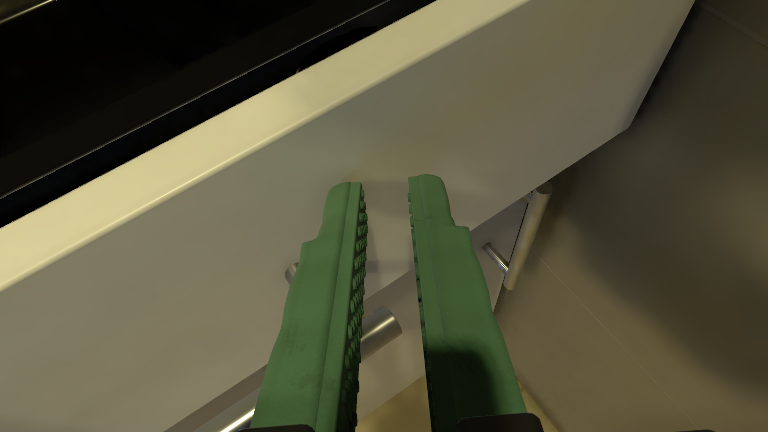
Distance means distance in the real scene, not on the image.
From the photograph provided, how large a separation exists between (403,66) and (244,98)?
0.170m

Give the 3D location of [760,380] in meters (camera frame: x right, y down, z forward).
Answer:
(0.247, 0.108, 0.331)

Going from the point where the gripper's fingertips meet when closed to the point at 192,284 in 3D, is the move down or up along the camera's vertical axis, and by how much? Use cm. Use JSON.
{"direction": "down", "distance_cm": 2.7}

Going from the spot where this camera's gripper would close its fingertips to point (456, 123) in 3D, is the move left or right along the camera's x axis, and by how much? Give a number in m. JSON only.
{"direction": "right", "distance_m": 0.025}

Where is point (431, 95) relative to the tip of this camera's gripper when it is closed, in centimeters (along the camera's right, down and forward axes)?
(1.4, -3.4, -0.7)

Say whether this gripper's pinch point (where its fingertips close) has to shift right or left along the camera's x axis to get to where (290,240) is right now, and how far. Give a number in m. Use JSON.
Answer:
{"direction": "left", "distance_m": 0.034}

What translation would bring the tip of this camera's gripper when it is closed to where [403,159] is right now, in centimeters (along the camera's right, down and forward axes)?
(0.6, -1.5, 1.1)

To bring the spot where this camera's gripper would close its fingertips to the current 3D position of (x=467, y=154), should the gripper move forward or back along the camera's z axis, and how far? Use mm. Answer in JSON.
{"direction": "forward", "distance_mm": 37}

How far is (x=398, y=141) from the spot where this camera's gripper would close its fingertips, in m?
0.021

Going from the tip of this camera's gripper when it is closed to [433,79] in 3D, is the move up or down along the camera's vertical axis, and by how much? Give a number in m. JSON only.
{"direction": "up", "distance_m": 0.037}

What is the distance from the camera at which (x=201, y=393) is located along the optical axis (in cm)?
22.6

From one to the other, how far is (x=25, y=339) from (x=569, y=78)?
208 millimetres

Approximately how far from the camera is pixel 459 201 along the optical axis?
23.4 cm

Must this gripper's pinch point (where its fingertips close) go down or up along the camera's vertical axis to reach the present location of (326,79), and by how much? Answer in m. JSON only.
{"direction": "up", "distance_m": 0.034}

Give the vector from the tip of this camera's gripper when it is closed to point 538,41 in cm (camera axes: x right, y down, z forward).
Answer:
(5.2, -5.5, 0.6)

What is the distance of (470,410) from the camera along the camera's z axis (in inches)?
3.02

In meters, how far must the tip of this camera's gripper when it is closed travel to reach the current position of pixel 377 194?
0.019

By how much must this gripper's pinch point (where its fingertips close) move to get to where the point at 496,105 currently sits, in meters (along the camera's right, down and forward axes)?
(0.041, -0.037, 0.021)

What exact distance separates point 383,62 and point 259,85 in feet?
0.550

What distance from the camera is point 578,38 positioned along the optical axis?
0.188 metres
